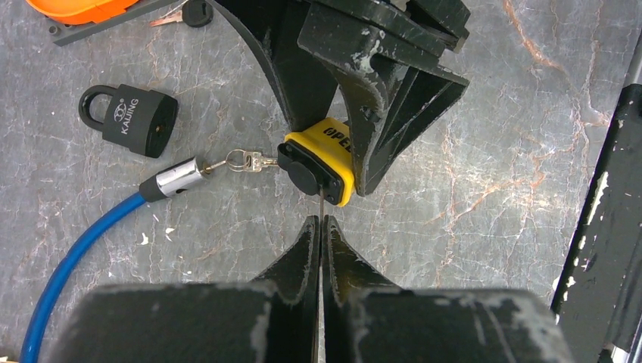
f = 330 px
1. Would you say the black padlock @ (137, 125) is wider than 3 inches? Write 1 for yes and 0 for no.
0
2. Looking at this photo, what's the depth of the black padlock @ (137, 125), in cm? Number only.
27.5
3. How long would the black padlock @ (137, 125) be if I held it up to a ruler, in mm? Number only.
91
